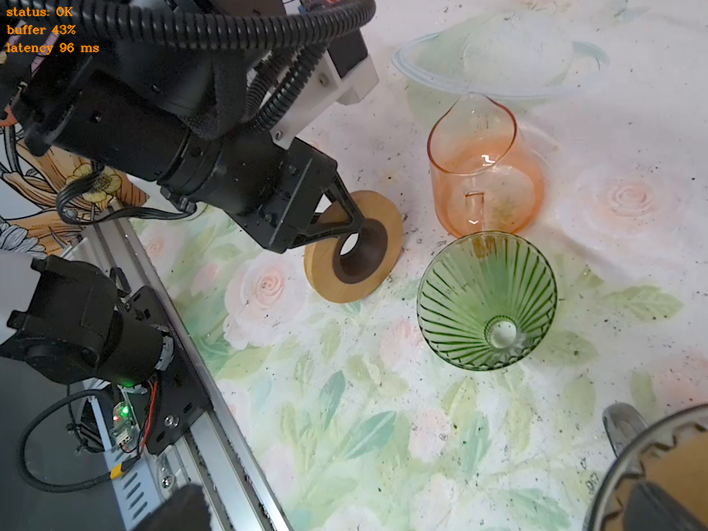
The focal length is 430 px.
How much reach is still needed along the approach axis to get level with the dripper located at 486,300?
Roughly 228 mm.
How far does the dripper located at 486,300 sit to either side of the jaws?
Right 59 mm.
